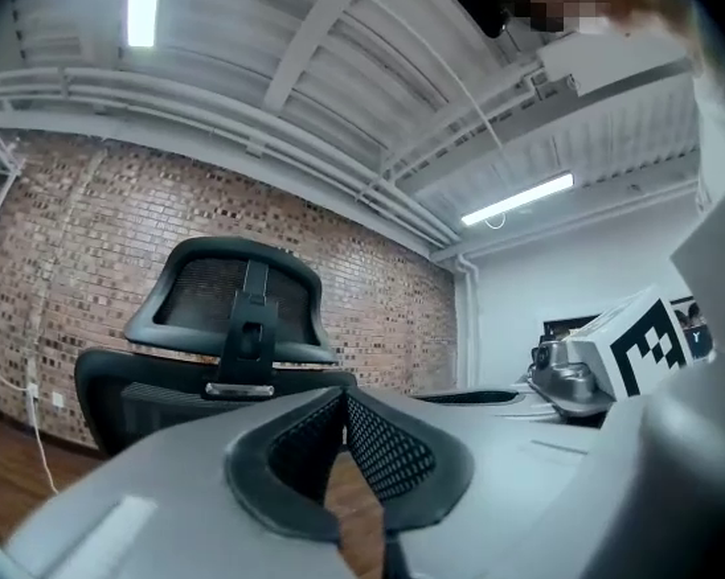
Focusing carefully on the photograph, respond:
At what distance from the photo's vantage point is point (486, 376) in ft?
8.55

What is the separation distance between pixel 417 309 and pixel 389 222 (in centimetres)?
119.3

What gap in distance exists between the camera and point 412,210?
2.28 meters

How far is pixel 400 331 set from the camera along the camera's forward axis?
7.538 ft

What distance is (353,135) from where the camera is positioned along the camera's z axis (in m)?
1.64

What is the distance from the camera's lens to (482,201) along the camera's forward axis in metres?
2.42

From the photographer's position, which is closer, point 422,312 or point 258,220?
point 258,220

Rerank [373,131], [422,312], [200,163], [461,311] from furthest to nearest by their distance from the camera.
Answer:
[461,311] → [422,312] → [373,131] → [200,163]

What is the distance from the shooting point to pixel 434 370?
2641 millimetres

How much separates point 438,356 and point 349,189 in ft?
8.16

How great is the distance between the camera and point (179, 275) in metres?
0.25

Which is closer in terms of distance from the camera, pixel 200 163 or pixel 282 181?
pixel 200 163

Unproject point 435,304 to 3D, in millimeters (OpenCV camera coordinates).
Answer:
(1103, 225, 2923)

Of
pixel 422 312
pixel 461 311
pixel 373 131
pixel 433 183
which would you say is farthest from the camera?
pixel 461 311

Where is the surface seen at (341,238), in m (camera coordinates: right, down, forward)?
(-0.204, -0.520, 1.981)

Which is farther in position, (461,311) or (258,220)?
(461,311)

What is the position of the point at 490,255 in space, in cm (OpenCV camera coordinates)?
(207.5, -54.7, 296.5)

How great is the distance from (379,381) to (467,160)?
7.788 ft

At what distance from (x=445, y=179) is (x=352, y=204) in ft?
3.39

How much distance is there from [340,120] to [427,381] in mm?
3134

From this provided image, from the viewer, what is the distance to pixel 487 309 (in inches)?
111.51

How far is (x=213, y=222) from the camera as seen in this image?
1.21m

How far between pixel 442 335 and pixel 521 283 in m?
1.42
